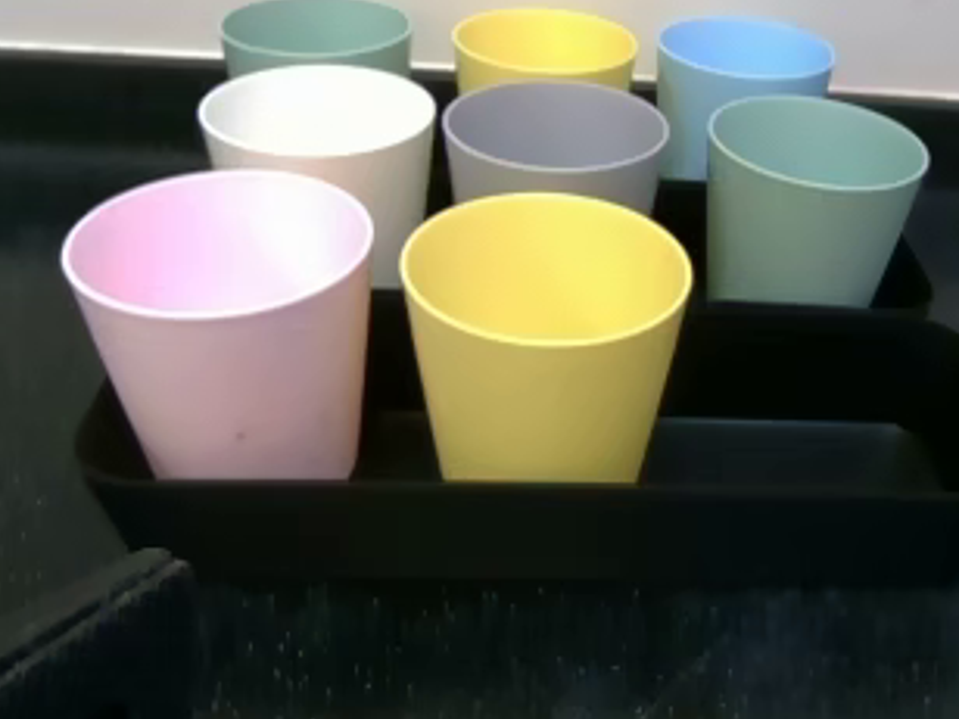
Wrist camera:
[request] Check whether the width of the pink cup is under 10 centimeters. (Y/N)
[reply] Y
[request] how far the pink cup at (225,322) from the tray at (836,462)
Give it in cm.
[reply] Approximately 19.6 centimeters
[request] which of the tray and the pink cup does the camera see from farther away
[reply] The tray
